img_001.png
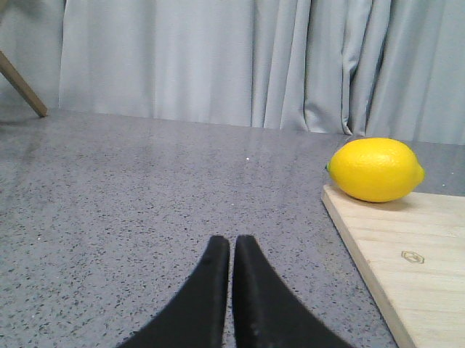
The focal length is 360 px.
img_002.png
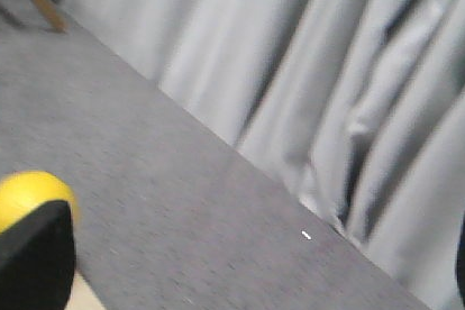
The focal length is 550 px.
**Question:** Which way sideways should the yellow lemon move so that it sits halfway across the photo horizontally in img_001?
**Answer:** left

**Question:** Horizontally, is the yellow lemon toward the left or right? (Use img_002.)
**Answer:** left

